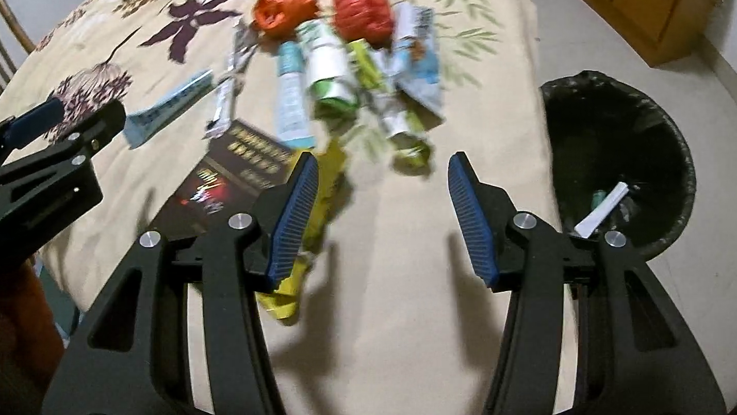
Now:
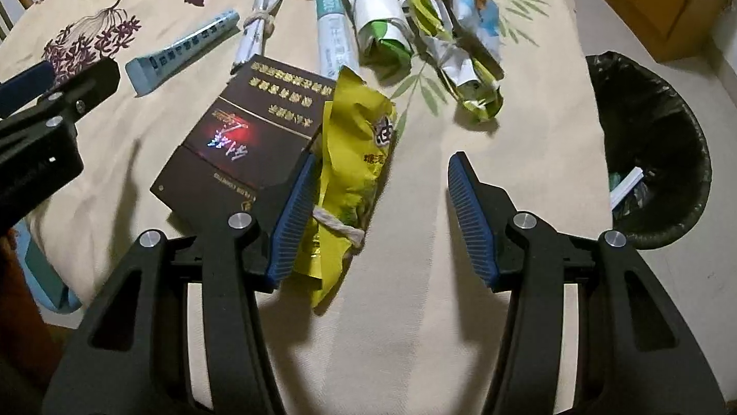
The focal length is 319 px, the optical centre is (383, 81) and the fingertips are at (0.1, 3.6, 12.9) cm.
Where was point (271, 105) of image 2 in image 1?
[244, 169]
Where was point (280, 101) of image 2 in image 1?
[251, 167]
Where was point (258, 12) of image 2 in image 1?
[228, 71]
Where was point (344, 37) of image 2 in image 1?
[298, 95]
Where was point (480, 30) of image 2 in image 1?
[416, 81]
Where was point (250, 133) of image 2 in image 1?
[226, 191]
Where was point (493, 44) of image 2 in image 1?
[432, 91]
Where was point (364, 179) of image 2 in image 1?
[315, 224]
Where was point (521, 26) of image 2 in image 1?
[467, 68]
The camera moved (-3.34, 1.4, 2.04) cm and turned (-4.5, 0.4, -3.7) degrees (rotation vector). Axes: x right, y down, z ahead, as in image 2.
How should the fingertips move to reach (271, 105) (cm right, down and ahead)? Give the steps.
Match in image 1: (244, 169)
Lens distortion: too large to triangulate
Estimated depth ≈ 13.4 cm
Right of the camera ≈ -5.0 cm
Down from the camera ≈ 1.0 cm
Offset = (right, down, depth) - fingertips = (-5.0, 1.0, 13.4) - (0.1, 3.6, 12.9) = (-5.1, -2.6, 0.5) cm
Between the fingers? no
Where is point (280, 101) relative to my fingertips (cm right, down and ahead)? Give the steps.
Match in image 1: (251, 167)
Lens distortion: too large to triangulate
Estimated depth ≈ 13.5 cm
Right of the camera ≈ -4.5 cm
Down from the camera ≈ 0.9 cm
Offset = (right, down, depth) - fingertips = (-4.5, 0.9, 13.5) - (0.1, 3.6, 12.9) = (-4.6, -2.7, 0.6) cm
Between the fingers? no
